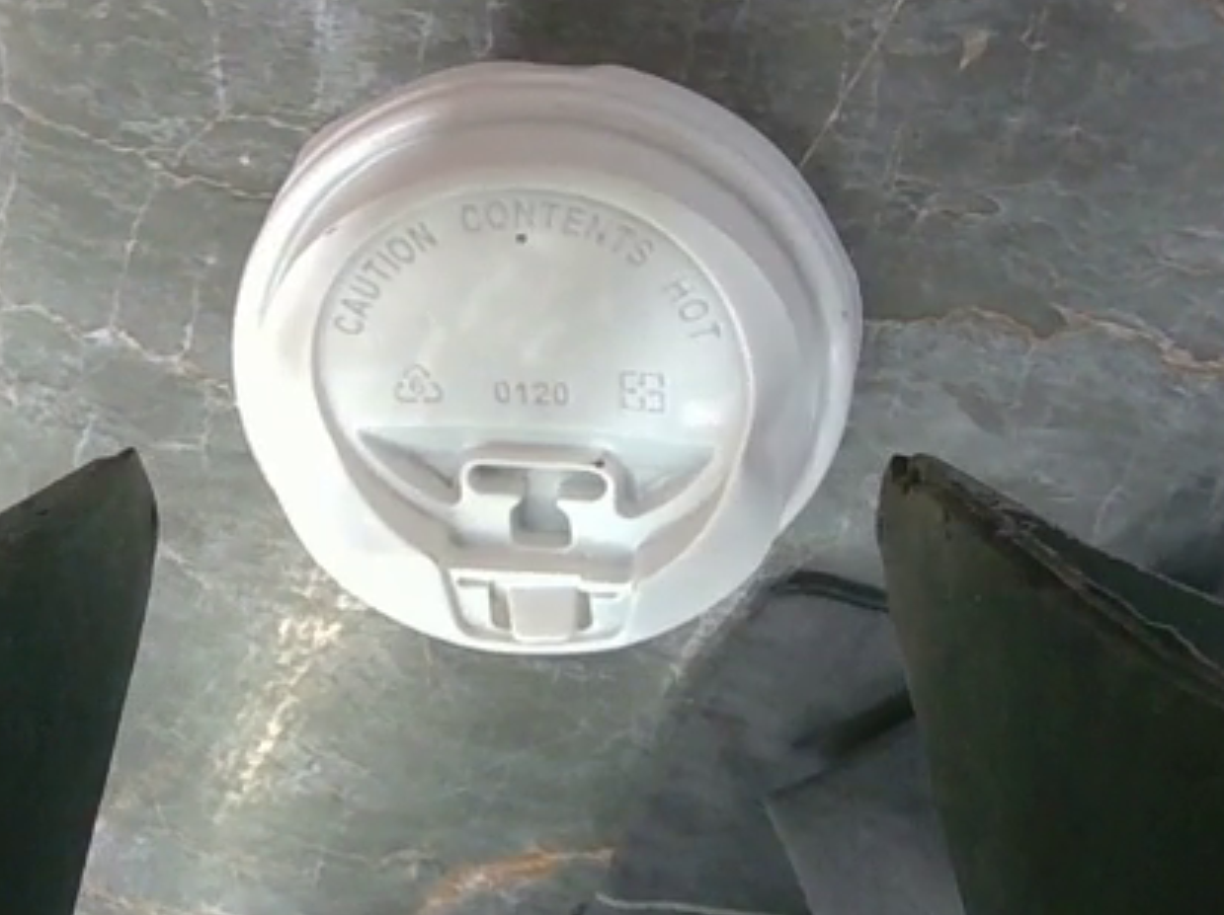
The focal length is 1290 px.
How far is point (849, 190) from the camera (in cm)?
17.2
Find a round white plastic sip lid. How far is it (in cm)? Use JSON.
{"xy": [555, 321], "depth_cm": 16.9}
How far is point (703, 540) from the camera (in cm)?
17.9
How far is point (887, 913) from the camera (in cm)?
19.6
